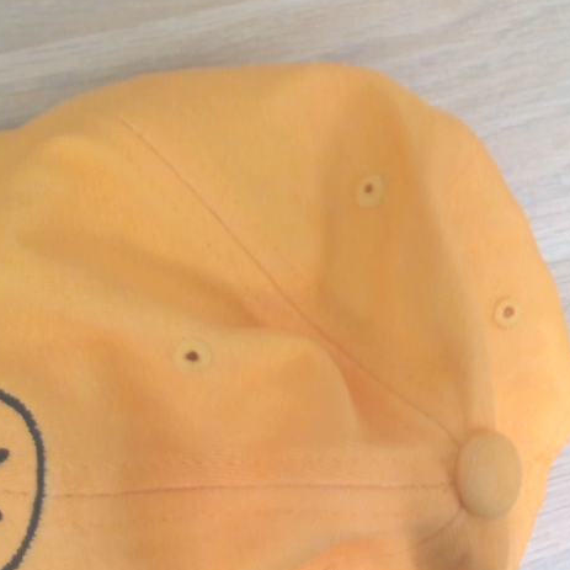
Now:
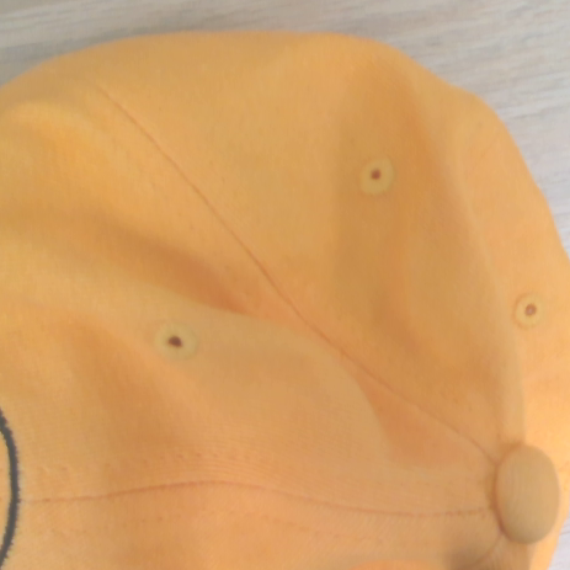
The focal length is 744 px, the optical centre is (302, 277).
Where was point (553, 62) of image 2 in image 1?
[535, 77]
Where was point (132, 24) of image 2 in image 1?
[156, 53]
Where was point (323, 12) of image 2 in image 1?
[327, 38]
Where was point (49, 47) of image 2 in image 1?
[81, 76]
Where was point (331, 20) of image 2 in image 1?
[335, 44]
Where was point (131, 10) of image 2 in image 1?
[154, 40]
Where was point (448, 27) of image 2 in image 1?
[441, 48]
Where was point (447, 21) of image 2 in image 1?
[439, 43]
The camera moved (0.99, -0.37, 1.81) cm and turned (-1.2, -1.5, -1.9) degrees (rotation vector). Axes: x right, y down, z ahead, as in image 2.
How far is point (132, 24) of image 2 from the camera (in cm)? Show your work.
In image 1: (156, 53)
Lens distortion: small
Corrected for the turn = (156, 53) rotated by (1.2, 1.5, 1.9) degrees = (183, 33)
Shift in x = 183 - 132 = 51 px
Pixels from centre = 183 - 302 = -119 px
Depth = (focal length × move right - pixels from centre × move ahead) / shift = (744 × 0.99 - (-119) × 1.81) / 51 = (736.56 - (-215.39)) / 51 = 951.95 / 51 = 18.7 cm
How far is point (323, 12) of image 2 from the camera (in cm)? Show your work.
In image 1: (327, 38)
Lens distortion: small
Corrected for the turn = (327, 38) rotated by (1.2, 1.5, 1.9) degrees = (355, 22)
Shift in x = 355 - 323 = 32 px
Pixels from centre = 355 - 302 = 53 px
Depth = (focal length × move right - pixels from centre × move ahead) / shift = (744 × 0.99 - 53 × 1.81) / 32 = (736.56 - 95.93) / 32 = 640.63 / 32 = 20.0 cm
